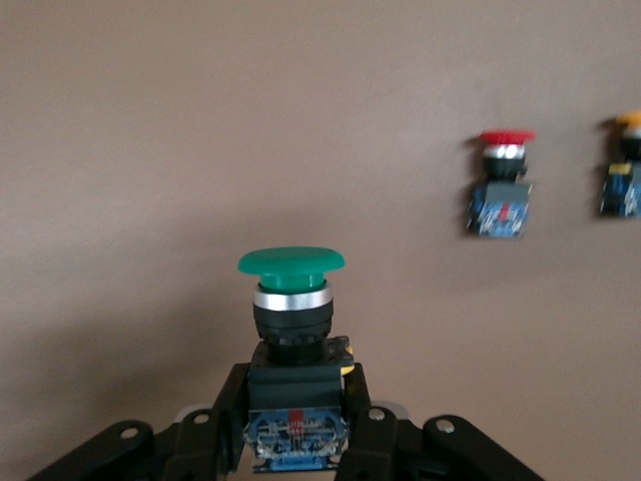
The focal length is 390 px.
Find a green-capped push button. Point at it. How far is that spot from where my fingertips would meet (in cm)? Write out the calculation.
Where the fingertips would meet: pixel (297, 383), depth ≈ 16.4 cm
Green-capped push button: pixel (287, 270), depth ≈ 13.8 cm
Ahead = object depth - fingertip depth = 13.8 - 16.4 = -2.6 cm
Right of the fingertips ≈ -0.2 cm
Down from the fingertips ≈ -5.0 cm
Distance = √(ahead² + right² + down²) = √((-2.6)² + (-0.2)² + (-5.0)²) = 5.6 cm
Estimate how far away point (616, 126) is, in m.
0.303
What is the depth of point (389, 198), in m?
0.311
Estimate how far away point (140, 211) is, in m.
0.311
